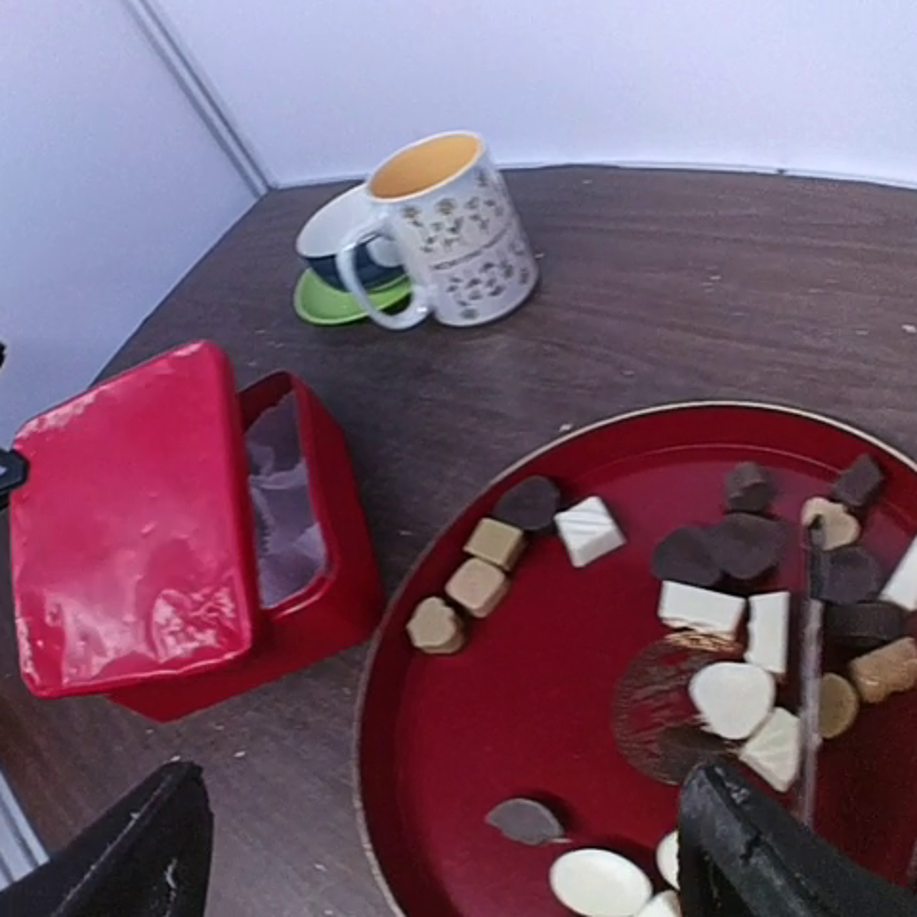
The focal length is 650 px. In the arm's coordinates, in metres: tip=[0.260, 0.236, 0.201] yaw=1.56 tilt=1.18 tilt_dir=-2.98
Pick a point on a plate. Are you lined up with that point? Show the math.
Plate: at (499, 721)
Spot straight below the gripper: (611, 867)
Error right in the picture ≈ -0.047 m
Error up in the picture ≈ 0.076 m
Picture right, in the arm's axes = (cos(yaw), sin(yaw)) = (cos(1.56), sin(1.56)) = (0.011, 1.000)
Picture up, in the arm's axes = (-sin(yaw), cos(yaw)) = (-1.000, 0.011)
Move = error right × picture right + error up × picture up = -0.047 × (0.011, 1.000) + 0.076 × (-1.000, 0.011) = (-0.077, -0.046) m
Goal = tip + move = (0.260, 0.236) + (-0.077, -0.046) = (0.183, 0.190) m
Distance to move = √((-0.077)² + (-0.046)²) = 0.090 m
Lined up (within 0.02 m)? 0.090 ≥ 0.02, so no
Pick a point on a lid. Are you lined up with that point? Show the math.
Lid: at (128, 516)
Spot straight below the gripper: (611, 867)
Error right in the picture ≈ -0.218 m
Error up in the picture ≈ 0.176 m
Picture right, in the arm's axes = (cos(yaw), sin(yaw)) = (cos(1.56), sin(1.56)) = (0.011, 1.000)
Picture up, in the arm's axes = (-sin(yaw), cos(yaw)) = (-1.000, 0.011)
Move = error right × picture right + error up × picture up = -0.218 × (0.011, 1.000) + 0.176 × (-1.000, 0.011) = (-0.178, -0.216) m
Goal = tip + move = (0.260, 0.236) + (-0.178, -0.216) = (0.082, 0.020) m
Distance to move = √((-0.178)² + (-0.216)²) = 0.280 m
Lined up (within 0.02 m)? 0.280 ≥ 0.02, so no
